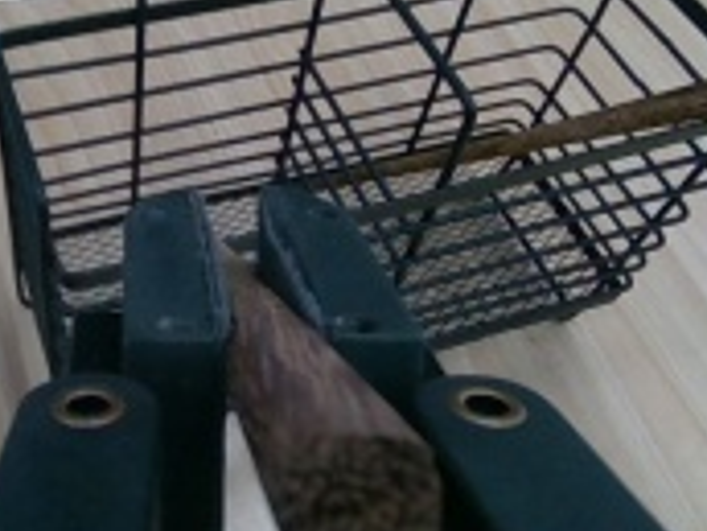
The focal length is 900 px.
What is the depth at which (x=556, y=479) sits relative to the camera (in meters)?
0.07

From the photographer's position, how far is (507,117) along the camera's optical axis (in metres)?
0.42

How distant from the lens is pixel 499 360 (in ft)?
1.16

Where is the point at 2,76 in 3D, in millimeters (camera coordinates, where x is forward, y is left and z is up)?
(202, 84, 46)

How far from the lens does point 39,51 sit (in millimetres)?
393

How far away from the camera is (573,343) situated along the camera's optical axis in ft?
1.19

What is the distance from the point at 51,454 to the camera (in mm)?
64

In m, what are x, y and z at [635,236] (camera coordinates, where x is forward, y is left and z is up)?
(0.330, -0.092, 0.011)

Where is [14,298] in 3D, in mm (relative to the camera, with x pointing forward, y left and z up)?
(321, 127, -13)

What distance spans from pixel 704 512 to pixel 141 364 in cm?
29.9

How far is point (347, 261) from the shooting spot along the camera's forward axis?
0.313ft

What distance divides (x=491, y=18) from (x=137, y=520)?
0.43 m

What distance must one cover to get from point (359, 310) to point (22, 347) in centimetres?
25.7

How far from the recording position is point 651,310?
1.245 feet

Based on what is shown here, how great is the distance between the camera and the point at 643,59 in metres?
0.46

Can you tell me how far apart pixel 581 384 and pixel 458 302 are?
5.4cm
